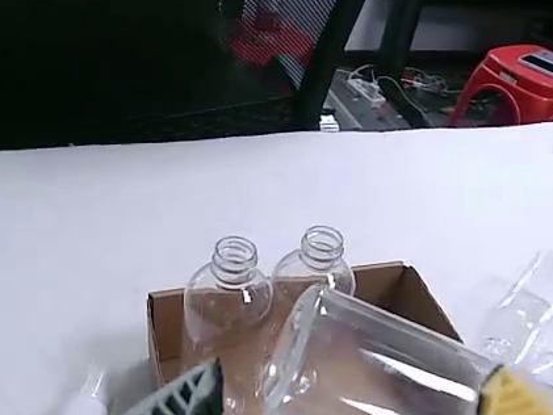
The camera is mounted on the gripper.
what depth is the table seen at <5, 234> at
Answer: ~15.9 inches
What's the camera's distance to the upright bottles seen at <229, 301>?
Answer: ~10.3 inches
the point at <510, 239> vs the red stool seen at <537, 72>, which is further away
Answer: The red stool seen at <537, 72>
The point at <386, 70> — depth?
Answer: ~90.5 inches
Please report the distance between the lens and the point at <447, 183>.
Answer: ~20.9 inches
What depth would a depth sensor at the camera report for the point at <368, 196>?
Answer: ~19.5 inches
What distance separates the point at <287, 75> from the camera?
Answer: ~28.3 inches
